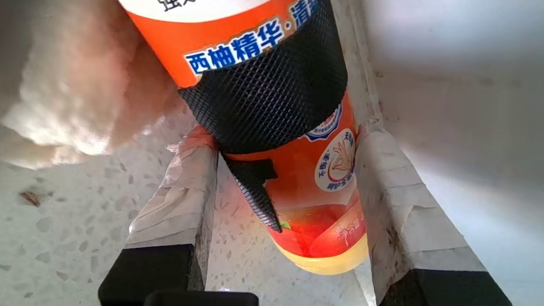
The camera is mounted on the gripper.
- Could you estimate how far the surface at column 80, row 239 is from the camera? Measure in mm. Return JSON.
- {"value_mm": 105}
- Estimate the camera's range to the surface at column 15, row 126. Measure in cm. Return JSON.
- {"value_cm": 8.4}
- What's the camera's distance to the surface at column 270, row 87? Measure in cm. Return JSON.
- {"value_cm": 9.3}
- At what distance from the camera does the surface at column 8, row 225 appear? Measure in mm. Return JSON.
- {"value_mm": 89}
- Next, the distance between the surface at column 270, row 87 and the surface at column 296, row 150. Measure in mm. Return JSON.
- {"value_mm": 24}
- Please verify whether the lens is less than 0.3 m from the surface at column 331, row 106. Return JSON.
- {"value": true}
